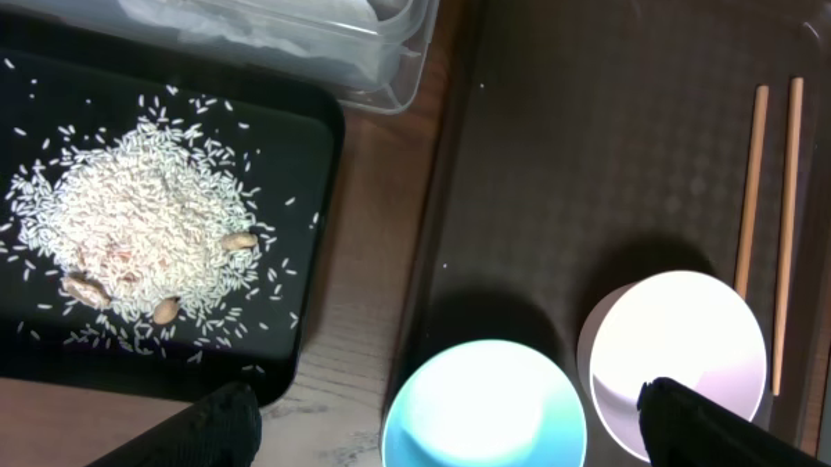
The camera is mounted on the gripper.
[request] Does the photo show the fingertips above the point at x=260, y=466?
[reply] Yes.
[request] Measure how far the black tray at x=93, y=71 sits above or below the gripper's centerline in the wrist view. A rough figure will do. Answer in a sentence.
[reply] Go 0.05m up.
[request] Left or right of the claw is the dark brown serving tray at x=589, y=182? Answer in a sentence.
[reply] The answer is right.
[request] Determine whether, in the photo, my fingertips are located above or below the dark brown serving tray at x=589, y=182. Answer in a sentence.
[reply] In the photo, the fingertips are below the dark brown serving tray at x=589, y=182.
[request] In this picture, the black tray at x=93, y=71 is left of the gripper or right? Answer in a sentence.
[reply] I'm going with left.
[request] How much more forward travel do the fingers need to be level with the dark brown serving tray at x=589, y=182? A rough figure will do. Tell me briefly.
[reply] About 0.24m along the axis.
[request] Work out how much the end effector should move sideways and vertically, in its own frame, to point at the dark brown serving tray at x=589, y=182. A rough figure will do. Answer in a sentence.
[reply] Shift 0.10m right and 0.03m down.
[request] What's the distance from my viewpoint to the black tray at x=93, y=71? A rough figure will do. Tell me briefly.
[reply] Looks like 0.27m.
